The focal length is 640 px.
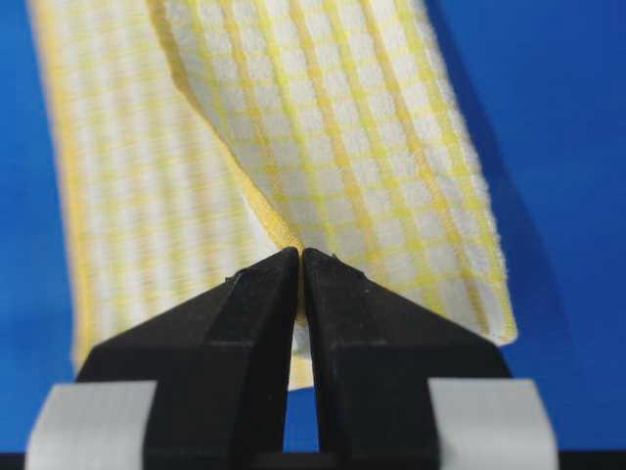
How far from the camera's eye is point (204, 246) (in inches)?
9.23

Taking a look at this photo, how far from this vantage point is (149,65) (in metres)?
0.26

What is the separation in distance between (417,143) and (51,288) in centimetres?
15.3

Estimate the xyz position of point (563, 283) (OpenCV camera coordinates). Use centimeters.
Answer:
(8.6, 1.3, 21.5)

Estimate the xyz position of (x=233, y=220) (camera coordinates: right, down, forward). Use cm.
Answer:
(-2.8, -0.9, 23.7)

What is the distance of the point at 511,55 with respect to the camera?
9.42 inches

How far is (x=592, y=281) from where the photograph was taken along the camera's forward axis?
21.4 centimetres

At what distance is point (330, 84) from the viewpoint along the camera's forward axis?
0.24 meters

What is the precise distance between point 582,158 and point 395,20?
0.09 m

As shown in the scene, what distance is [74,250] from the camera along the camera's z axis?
0.822ft

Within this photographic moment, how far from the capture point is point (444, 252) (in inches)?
8.67

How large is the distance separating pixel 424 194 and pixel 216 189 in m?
0.08

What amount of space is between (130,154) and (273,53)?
6.8 cm

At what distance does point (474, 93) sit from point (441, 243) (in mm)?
61

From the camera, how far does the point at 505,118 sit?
0.767ft

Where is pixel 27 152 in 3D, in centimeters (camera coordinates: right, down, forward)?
(-12.0, -3.9, 27.1)

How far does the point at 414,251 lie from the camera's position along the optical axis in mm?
221

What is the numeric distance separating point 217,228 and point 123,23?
100 millimetres
